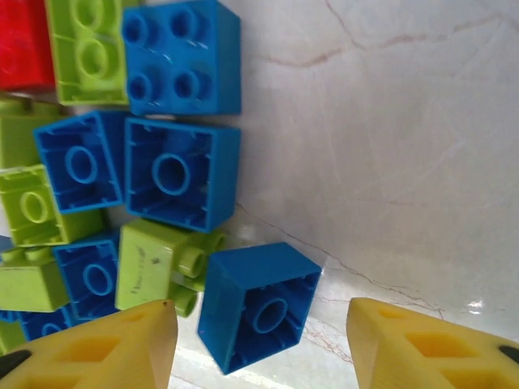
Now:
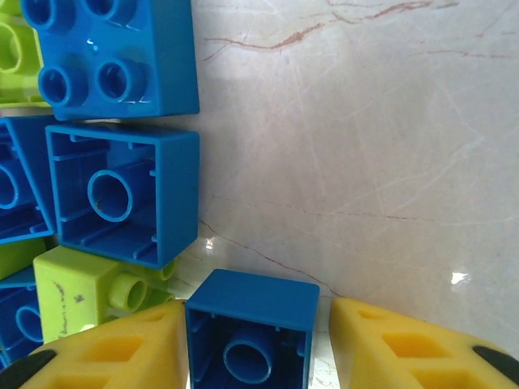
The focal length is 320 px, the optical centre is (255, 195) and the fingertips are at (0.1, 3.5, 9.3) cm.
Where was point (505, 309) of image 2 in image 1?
[484, 282]
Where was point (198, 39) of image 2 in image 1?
[244, 57]
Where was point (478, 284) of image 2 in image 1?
[462, 260]
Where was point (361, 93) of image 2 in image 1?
[371, 103]
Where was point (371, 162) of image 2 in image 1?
[377, 157]
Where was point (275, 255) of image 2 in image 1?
[295, 233]
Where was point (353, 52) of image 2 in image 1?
[366, 71]
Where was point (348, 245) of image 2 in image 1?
[356, 225]
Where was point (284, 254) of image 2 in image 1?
[303, 232]
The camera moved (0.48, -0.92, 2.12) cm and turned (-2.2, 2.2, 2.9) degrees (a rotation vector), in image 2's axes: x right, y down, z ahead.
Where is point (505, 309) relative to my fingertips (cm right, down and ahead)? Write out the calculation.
Match in image 1: (484, 282)
Lens distortion: small
With the camera's turn undone = (484, 282) rotated by (2.2, -2.2, -2.9) degrees = (468, 256)
Shift in y = 256 - 309 = -53 px
Pixels from centre = 256 - 195 = 61 px
Depth = (focal length * move down - pixels from centre * move ahead) / shift = (320 * (-0.92) - 61 * 2.12) / (-53) = (-294.4 - 129.32) / (-53) = -423.72 / (-53) = 8.0 cm
Right of the camera = (x - centre x) * depth / focal length = (505 - 255) * 8.0 / 320 = 6.2 cm
Down from the camera = (y - centre y) * depth / focal length = (309 - 195) * 8.0 / 320 = 2.9 cm
Offset = (right, down, depth) - fingertips = (6.2, 2.9, 8.0) - (0.1, 3.5, 9.3) = (6.1, -0.6, -1.3) cm
Is that point where the fingertips would close? no
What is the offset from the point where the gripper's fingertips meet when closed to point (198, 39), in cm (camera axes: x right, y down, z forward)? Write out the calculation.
Match in image 1: (244, 57)
Lens distortion: small
With the camera's turn undone = (244, 57) rotated by (2.2, -2.2, -2.9) degrees = (224, 43)
Shift in x = 224 - 198 = 26 px
Pixels from centre = 224 - 255 = -31 px
Depth = (focal length * move right - pixels from centre * move ahead) / shift = (320 * 0.48 - (-31) * 2.12) / 26 = (153.6 - (-65.72)) / 26 = 219.32 / 26 = 8.4 cm
Right of the camera = (x - centre x) * depth / focal length = (198 - 255) * 8.4 / 320 = -1.5 cm
Down from the camera = (y - centre y) * depth / focal length = (39 - 195) * 8.4 / 320 = -4.1 cm
Offset = (right, down, depth) - fingertips = (-1.5, -4.1, 8.4) - (0.1, 3.5, 9.3) = (-1.6, -7.6, -0.9) cm
Is that point where the fingertips would close? no
